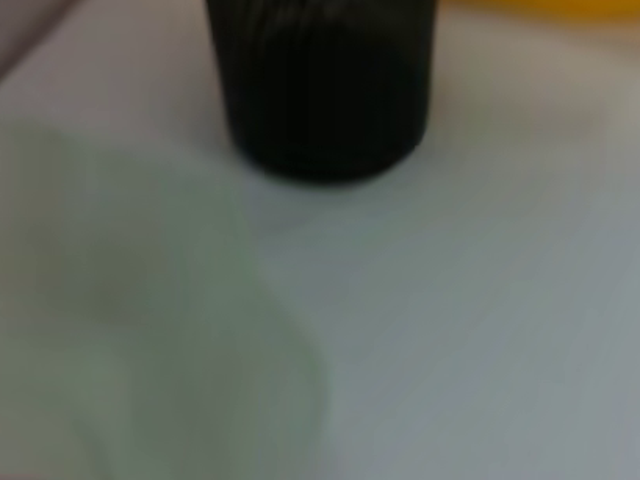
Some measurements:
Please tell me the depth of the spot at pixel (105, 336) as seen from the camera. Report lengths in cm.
About 31.5 centimeters.

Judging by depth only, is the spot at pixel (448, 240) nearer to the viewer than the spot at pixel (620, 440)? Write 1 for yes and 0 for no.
0

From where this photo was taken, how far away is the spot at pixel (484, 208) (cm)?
About 34.4 centimeters.

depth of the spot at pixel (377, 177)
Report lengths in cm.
About 35.5 centimeters.

